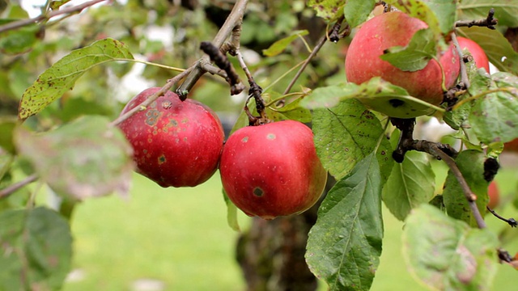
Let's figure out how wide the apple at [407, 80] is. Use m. 0.069 meters.
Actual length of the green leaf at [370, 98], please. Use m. 0.070 meters.
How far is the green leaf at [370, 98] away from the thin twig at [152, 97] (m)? 0.130 meters.
